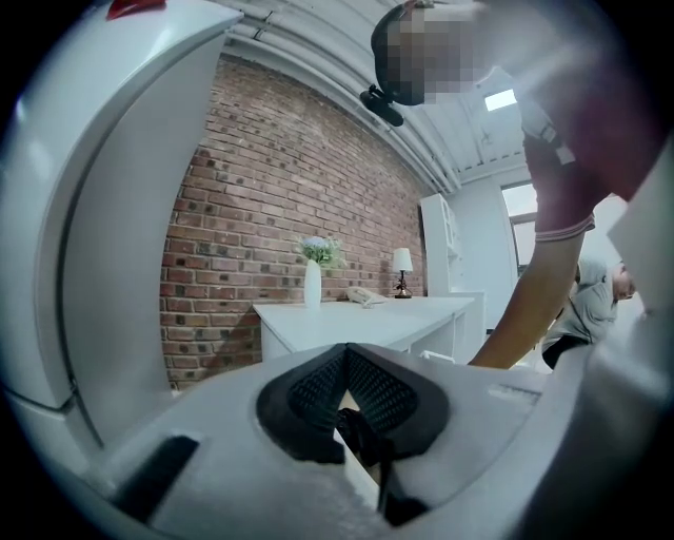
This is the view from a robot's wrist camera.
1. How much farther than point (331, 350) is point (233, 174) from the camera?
Around 52.3 cm.
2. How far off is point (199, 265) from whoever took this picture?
Around 52.8 cm.
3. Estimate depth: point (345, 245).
Around 102.6 cm.
